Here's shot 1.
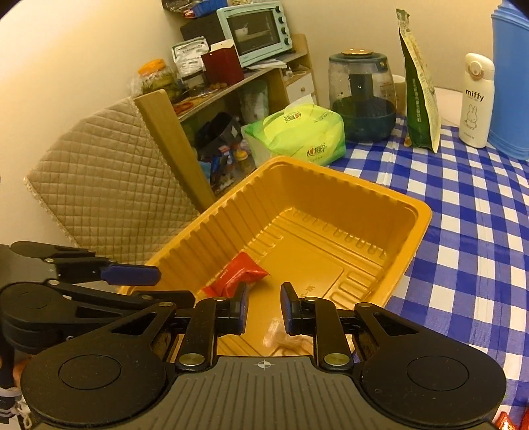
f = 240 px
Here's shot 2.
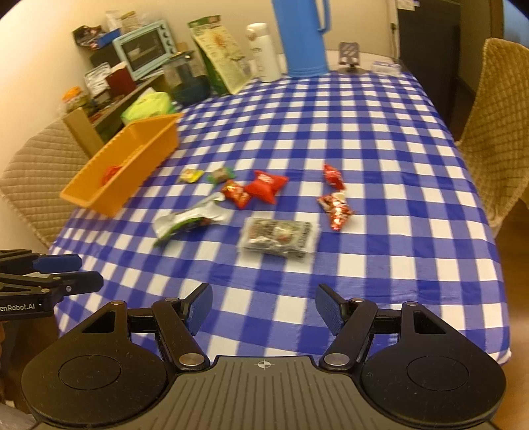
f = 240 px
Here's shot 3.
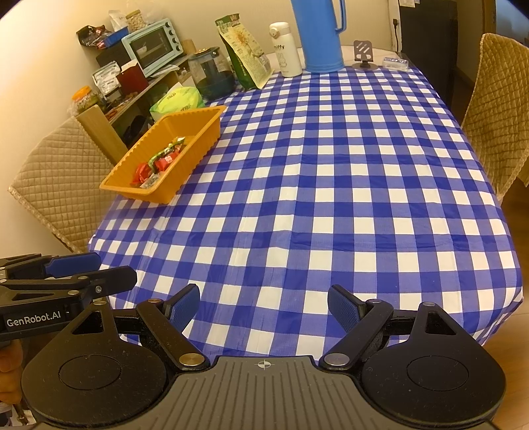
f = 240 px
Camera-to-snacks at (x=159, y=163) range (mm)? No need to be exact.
488

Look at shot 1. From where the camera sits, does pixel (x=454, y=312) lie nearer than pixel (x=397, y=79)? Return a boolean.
True

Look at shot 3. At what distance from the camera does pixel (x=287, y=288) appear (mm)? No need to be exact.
290

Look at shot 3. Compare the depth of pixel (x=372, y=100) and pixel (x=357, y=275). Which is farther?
pixel (x=372, y=100)

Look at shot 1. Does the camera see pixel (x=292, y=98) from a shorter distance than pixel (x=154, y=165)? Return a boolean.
False

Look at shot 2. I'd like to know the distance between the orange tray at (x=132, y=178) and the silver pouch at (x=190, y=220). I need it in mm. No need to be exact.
189

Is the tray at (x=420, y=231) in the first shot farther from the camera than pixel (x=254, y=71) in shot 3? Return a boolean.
False

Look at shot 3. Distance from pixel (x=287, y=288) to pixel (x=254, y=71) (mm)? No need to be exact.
648

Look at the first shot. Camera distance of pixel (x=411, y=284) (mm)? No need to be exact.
222

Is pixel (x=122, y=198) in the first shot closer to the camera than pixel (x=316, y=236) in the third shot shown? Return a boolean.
False

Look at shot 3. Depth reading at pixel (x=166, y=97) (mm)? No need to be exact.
603

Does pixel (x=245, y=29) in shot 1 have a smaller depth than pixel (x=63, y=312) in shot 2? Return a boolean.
False

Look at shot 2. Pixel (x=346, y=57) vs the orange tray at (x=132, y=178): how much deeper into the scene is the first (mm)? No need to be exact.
137

